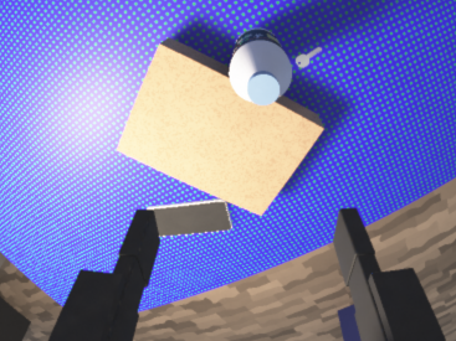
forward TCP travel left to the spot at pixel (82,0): 36 cm
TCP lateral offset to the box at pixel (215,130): 4 cm to the left
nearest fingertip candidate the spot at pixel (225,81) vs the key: the spot at pixel (225,81)
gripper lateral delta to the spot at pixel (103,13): 21 cm to the left
